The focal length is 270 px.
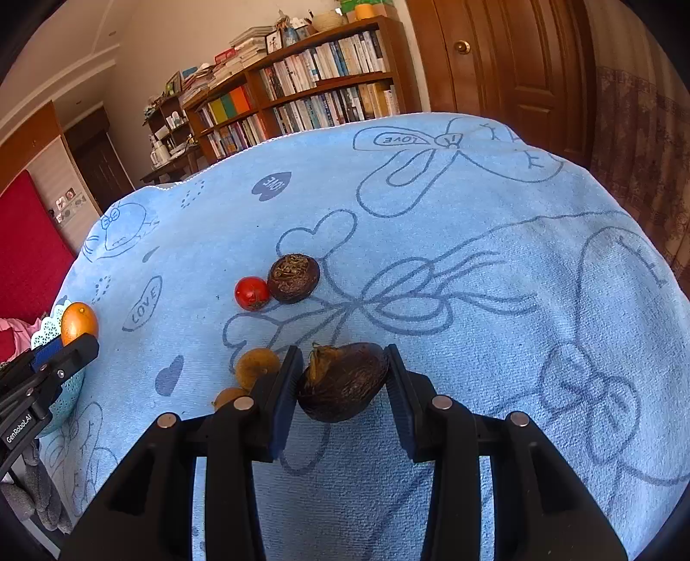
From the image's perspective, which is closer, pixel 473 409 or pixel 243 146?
pixel 473 409

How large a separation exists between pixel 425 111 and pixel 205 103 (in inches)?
60.92

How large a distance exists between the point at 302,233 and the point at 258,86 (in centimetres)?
146.8

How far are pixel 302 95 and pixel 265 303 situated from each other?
4.418 ft

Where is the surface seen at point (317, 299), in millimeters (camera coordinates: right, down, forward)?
(-18, 10, 186)

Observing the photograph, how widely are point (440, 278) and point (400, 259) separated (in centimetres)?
3.5

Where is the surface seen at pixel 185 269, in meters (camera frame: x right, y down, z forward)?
(-0.180, -0.017, 0.266)

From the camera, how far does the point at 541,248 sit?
153 mm

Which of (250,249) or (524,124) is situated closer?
(250,249)

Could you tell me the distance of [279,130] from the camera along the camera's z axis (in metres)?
1.368

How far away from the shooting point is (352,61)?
87.5 cm

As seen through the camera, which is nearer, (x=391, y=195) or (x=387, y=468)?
(x=387, y=468)

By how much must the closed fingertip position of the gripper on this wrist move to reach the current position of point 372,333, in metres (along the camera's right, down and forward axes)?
(0.017, -0.007, 0.027)

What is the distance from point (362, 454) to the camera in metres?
0.110

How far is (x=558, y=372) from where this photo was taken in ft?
0.329

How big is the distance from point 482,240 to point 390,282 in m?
0.081

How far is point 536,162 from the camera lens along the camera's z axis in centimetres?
21.9

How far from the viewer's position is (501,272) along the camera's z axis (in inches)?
6.18

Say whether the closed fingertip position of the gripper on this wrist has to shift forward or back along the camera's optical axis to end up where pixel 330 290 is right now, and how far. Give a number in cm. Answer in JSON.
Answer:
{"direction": "forward", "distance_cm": 5.9}

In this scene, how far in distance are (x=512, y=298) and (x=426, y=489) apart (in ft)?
0.395

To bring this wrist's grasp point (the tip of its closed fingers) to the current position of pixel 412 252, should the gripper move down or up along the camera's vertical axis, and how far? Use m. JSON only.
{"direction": "up", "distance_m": 0.060}

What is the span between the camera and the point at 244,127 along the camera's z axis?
1.458 meters

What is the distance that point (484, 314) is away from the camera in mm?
142

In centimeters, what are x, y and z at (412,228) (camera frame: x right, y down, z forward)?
(5.8, -4.6, 21.0)

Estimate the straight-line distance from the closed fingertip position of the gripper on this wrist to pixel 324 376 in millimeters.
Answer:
35

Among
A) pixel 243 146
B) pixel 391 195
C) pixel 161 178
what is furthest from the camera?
pixel 161 178

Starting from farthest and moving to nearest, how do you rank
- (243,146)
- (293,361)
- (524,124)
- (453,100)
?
(243,146) → (453,100) → (524,124) → (293,361)
